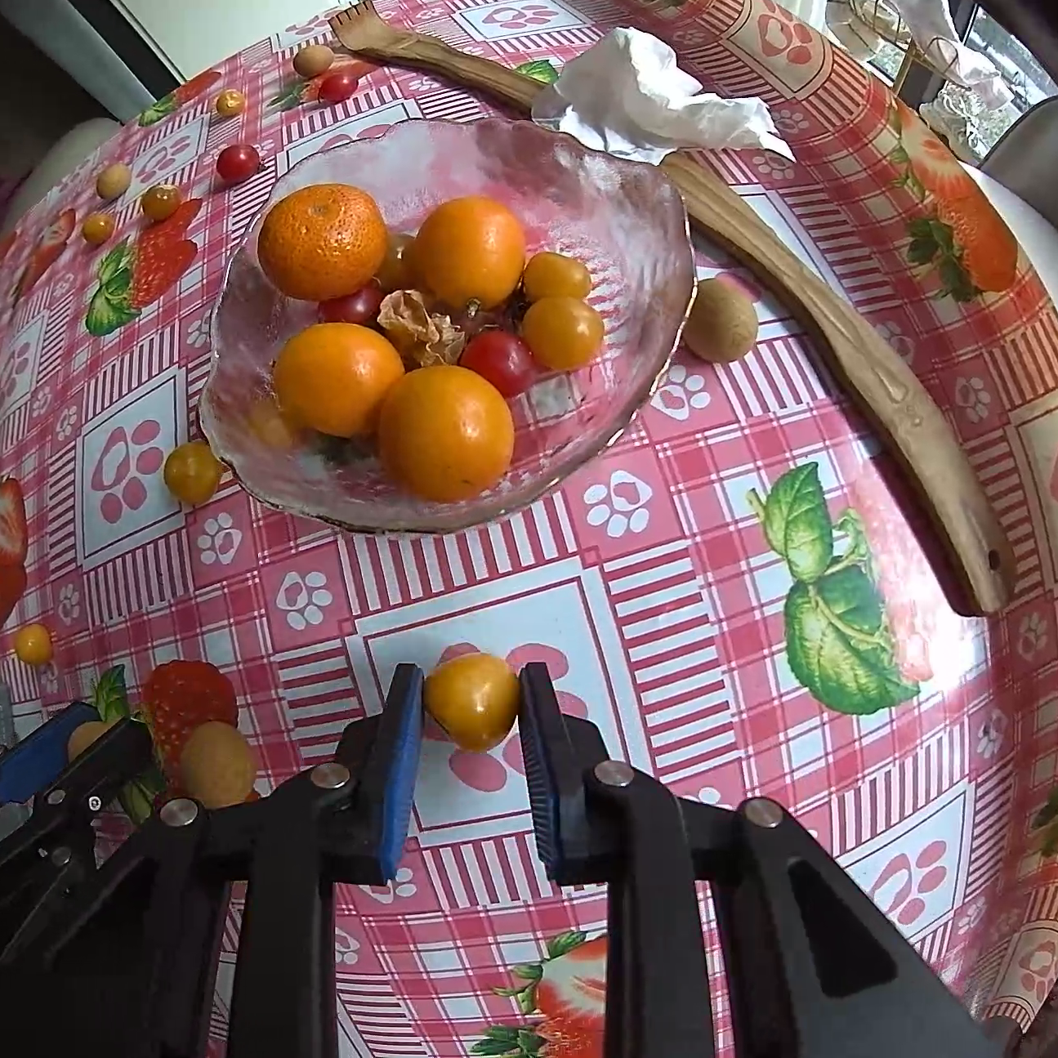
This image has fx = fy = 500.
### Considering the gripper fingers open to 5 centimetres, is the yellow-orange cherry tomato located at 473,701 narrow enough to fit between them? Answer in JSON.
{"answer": true}

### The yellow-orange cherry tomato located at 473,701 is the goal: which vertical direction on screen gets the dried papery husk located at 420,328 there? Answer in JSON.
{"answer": "down"}

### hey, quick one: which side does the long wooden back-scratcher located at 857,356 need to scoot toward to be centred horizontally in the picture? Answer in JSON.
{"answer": "left"}

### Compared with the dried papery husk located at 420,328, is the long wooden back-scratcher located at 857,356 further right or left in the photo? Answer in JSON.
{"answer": "right"}

